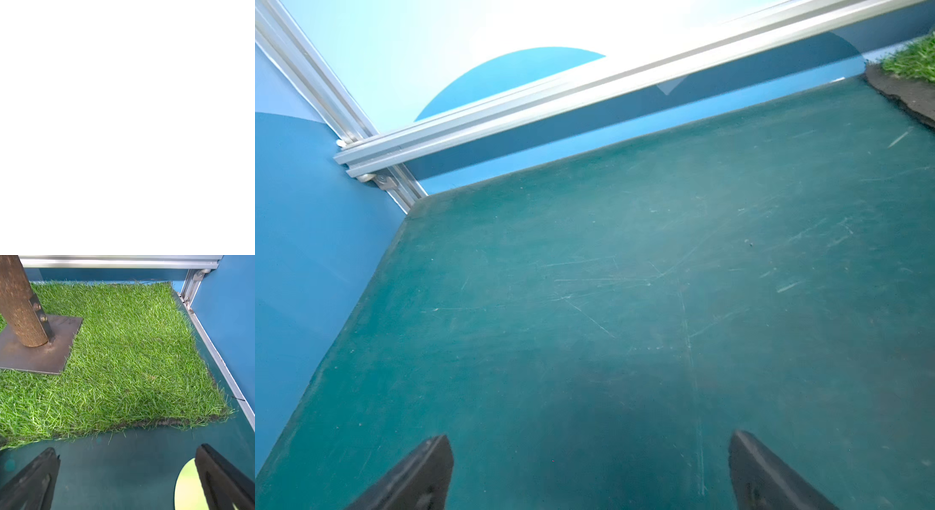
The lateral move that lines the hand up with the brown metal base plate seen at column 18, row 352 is 192 mm left.
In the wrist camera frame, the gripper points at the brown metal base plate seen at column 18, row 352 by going up.
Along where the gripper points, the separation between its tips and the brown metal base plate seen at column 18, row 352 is 182 mm.
